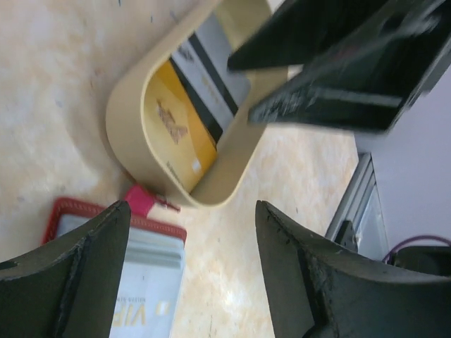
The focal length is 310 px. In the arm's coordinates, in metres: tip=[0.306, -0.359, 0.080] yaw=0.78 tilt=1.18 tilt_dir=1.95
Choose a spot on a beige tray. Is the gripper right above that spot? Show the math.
Beige tray: at (242, 14)
Spot straight below the gripper: (119, 209)
Offset right in the image: about 0.104 m
Offset up in the image: about 0.179 m
Image right, in the arm's axes = (cos(yaw), sin(yaw)) = (cos(0.78), sin(0.78)) = (0.711, 0.703)
Image up, in the arm's axes = (-sin(yaw), cos(yaw)) = (-0.703, 0.711)
Move = offset right * image right + offset up * image up = 0.104 * (0.711, 0.703) + 0.179 * (-0.703, 0.711) = (-0.052, 0.200) m
Target = tip + move = (0.306, -0.359) + (-0.052, 0.200) = (0.254, -0.159) m
Length of the move = sqrt((-0.052)^2 + 0.200^2) = 0.207 m
Lined up (within 0.02 m)? 0.207 >= 0.02, so no
